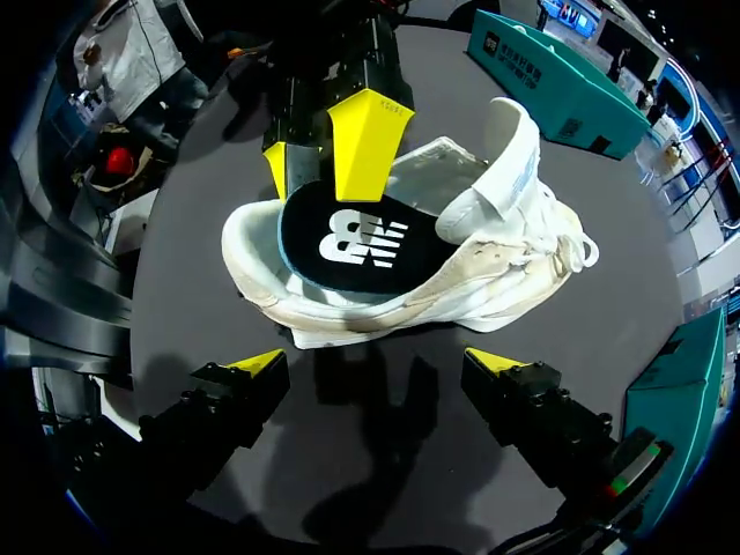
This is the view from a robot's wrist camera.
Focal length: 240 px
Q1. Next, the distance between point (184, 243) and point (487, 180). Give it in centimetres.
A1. 30 centimetres

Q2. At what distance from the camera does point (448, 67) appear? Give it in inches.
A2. 14 inches

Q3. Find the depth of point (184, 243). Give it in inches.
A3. 9 inches

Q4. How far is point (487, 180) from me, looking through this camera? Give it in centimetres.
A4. 7 centimetres

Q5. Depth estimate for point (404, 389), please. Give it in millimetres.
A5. 177 millimetres

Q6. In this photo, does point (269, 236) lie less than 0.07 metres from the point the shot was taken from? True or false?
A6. false

